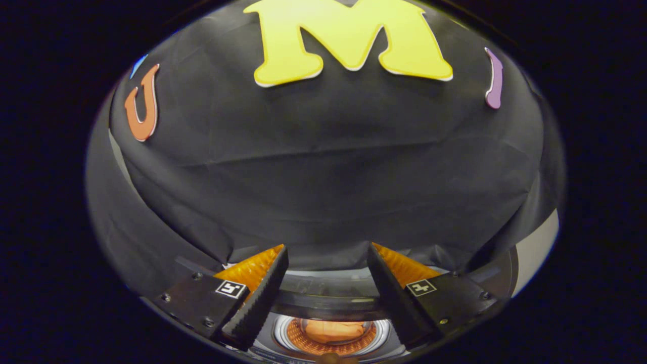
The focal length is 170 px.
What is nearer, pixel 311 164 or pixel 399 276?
pixel 399 276

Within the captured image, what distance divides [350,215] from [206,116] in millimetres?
472

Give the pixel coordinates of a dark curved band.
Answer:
[328, 303]

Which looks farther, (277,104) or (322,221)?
(322,221)

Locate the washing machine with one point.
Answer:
[330,331]

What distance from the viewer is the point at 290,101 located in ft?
0.871

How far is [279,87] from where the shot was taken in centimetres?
24.3

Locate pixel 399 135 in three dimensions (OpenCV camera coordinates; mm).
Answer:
(149, -128, 307)

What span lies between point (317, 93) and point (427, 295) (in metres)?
0.336

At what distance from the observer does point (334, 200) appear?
1.397ft

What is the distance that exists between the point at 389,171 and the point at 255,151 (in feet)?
1.026

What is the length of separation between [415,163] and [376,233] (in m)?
0.257

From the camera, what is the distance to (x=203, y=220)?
0.470 metres

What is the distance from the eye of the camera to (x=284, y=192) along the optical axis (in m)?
0.414

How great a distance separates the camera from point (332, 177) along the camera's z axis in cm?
38.2

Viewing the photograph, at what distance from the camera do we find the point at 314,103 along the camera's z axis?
26.8 centimetres

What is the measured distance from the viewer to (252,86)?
0.773ft

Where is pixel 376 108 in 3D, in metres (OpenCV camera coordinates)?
(0.092, -0.174, 0.270)
